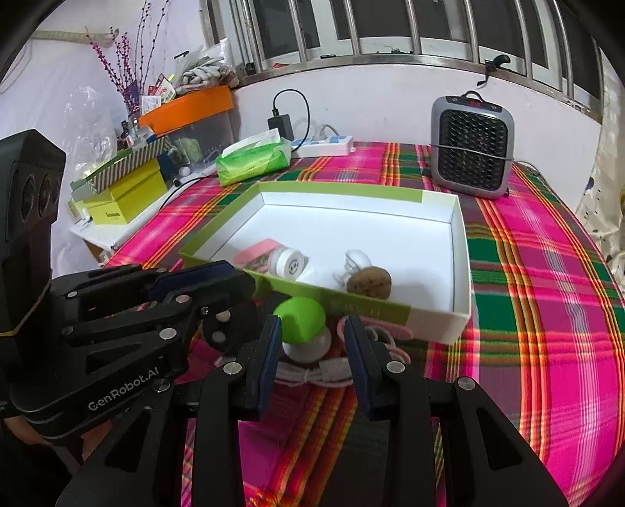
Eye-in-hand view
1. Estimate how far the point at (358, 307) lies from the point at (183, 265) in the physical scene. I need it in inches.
~8.2 in
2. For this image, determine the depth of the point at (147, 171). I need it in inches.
16.8 in.
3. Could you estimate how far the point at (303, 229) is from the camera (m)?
Depth: 0.257 m.
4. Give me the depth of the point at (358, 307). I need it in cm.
Maybe 14.3 cm.
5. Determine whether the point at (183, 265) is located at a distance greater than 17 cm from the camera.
yep
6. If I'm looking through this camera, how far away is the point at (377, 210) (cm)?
25.4 cm, roughly.
